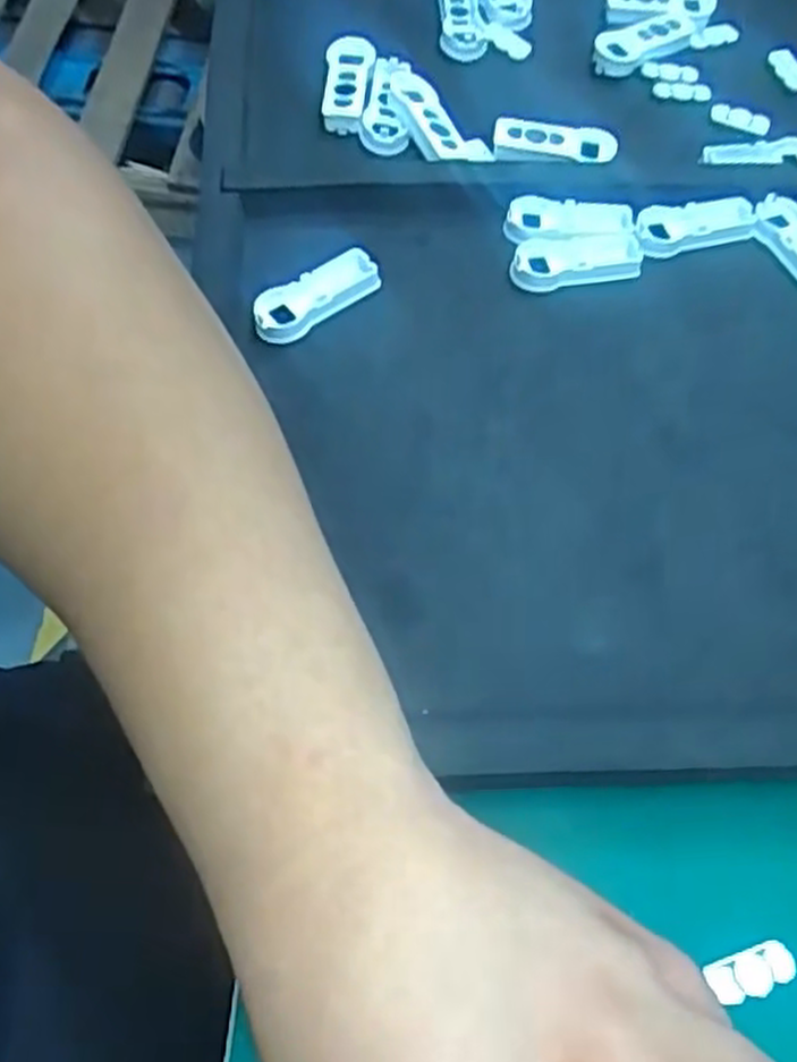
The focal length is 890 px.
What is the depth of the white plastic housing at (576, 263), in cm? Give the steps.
Opposite edges: (509, 268), (643, 259)
Physical size ≈ 5.9 cm
Size in the image = √((643 - 509)² + (268 - 259)²) = 134 px
Depth = focal length · physical size / size in the image = 890 · 5.9 / 134 = 39.2 cm
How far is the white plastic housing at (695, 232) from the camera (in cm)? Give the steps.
Opposite edges: (636, 234), (755, 221)
Physical size ≈ 5.4 cm
Size in the image = √((755 - 636)² + (234 - 221)²) = 120 px
Depth = focal length · physical size / size in the image = 890 · 5.4 / 120 = 40.0 cm
